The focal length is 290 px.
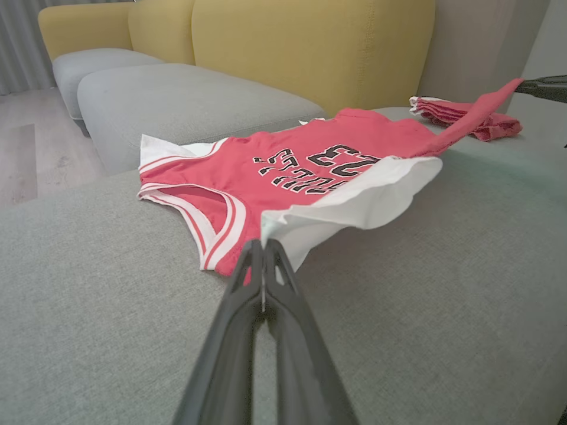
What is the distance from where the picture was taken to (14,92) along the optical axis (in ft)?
8.320

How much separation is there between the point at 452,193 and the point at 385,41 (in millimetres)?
592

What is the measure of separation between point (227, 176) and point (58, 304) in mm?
213

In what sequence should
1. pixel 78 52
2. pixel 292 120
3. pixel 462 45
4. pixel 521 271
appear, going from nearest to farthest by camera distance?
pixel 521 271 < pixel 292 120 < pixel 462 45 < pixel 78 52

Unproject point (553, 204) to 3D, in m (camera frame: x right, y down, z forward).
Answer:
(0.329, -0.010, 0.363)

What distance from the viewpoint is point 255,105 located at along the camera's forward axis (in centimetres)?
74.7

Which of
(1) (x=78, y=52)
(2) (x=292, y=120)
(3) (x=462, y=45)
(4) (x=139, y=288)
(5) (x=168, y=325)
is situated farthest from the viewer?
(1) (x=78, y=52)

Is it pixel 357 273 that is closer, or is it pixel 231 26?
pixel 357 273

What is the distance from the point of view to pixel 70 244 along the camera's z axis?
0.251 m

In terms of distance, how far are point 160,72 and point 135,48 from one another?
4.981ft

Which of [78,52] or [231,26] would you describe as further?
[78,52]

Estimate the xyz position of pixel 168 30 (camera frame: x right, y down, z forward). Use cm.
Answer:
(-66.6, -105.4, 163.2)

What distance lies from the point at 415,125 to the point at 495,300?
1.059 ft

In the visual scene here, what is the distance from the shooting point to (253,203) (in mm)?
297

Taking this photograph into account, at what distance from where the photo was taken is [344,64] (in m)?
0.801

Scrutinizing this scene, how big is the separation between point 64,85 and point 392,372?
1.973 meters

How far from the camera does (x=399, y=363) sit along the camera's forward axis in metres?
0.188

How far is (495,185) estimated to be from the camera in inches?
14.88

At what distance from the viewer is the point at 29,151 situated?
1.373m

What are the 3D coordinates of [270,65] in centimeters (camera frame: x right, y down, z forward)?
(-4.6, -52.0, 103.5)

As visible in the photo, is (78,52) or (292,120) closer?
(292,120)

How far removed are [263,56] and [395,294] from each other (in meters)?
1.049

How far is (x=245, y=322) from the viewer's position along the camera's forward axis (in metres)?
0.070
